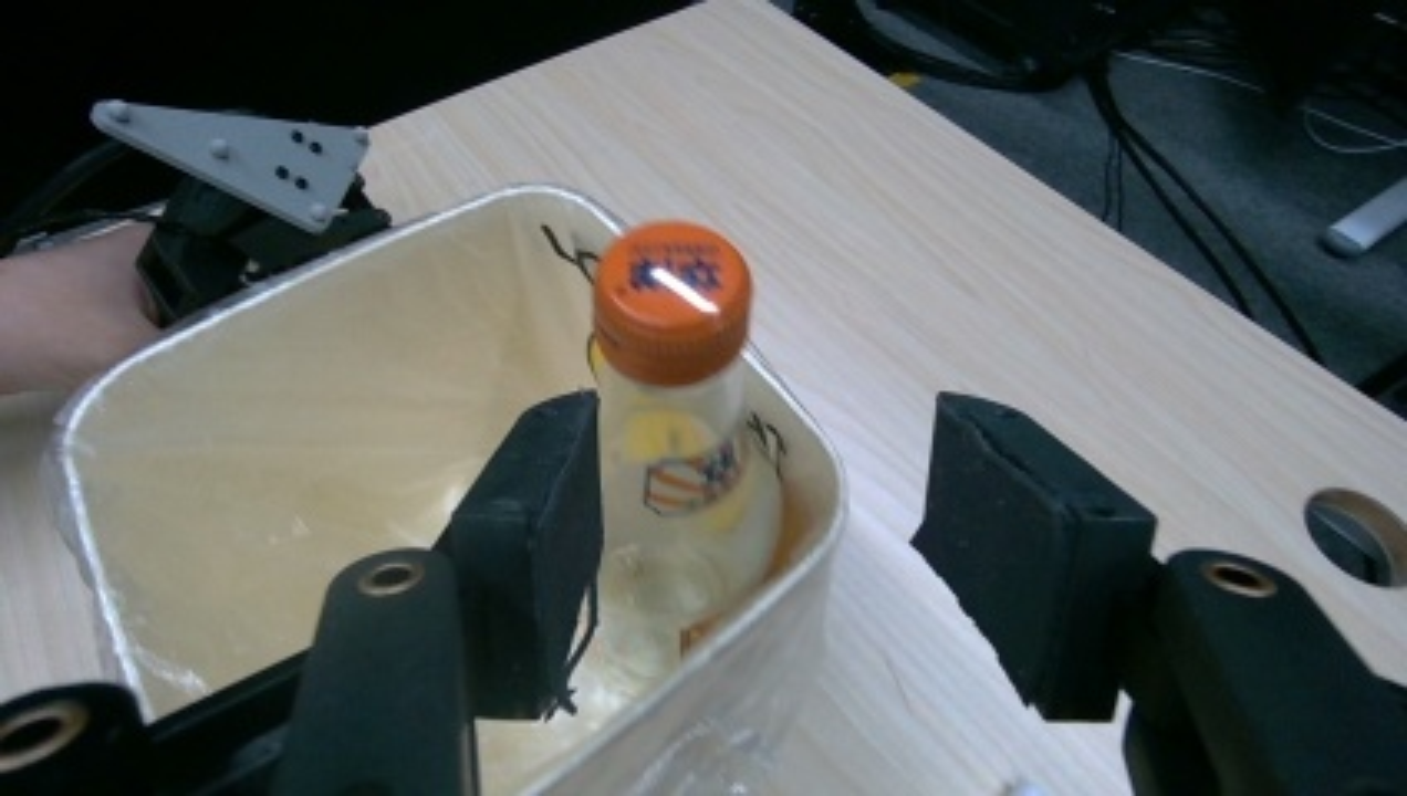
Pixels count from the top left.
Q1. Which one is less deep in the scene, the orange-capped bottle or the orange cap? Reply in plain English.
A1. Going with the orange cap.

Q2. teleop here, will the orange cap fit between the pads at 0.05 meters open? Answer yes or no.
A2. yes

